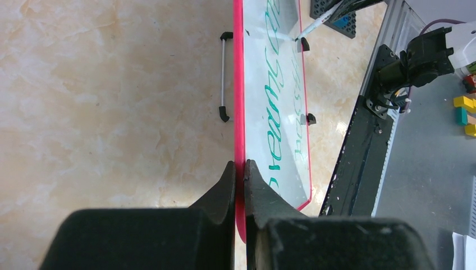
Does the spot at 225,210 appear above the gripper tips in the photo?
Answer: no
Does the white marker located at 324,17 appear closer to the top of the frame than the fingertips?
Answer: yes
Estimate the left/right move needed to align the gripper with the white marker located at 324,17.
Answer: right 11.8 centimeters
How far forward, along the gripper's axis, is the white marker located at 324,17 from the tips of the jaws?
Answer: roughly 27.1 centimeters
